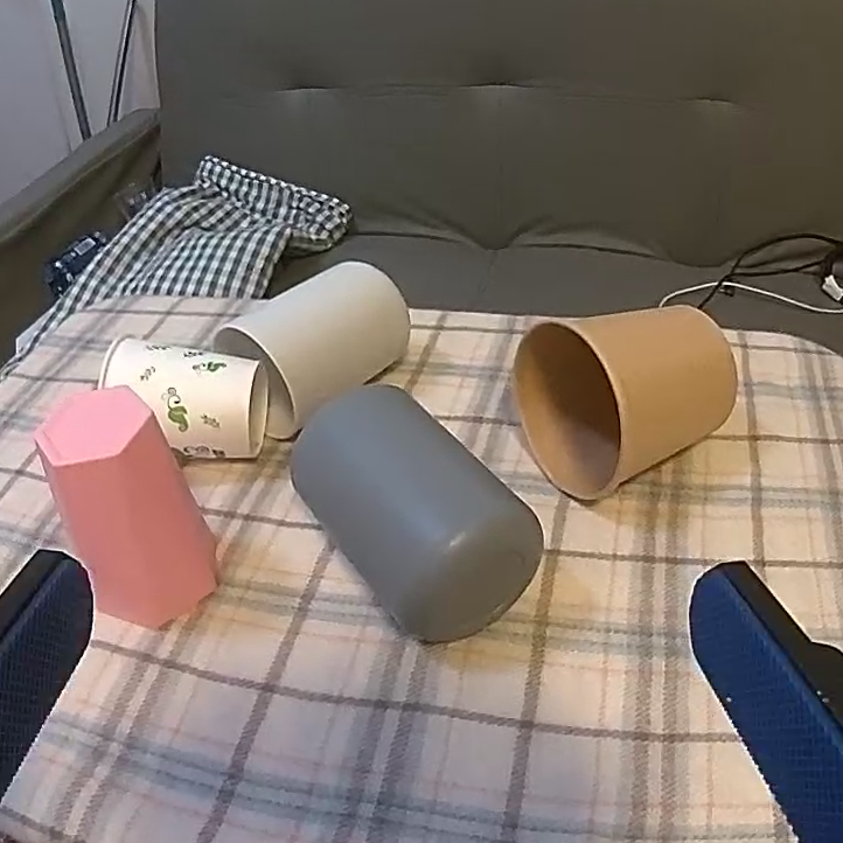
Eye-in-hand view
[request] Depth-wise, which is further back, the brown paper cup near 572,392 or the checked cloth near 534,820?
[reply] The brown paper cup
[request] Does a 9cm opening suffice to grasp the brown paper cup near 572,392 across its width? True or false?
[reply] True
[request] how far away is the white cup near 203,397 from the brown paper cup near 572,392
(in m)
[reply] Approx. 0.194m
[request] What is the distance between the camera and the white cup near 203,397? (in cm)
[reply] Approx. 35.6cm
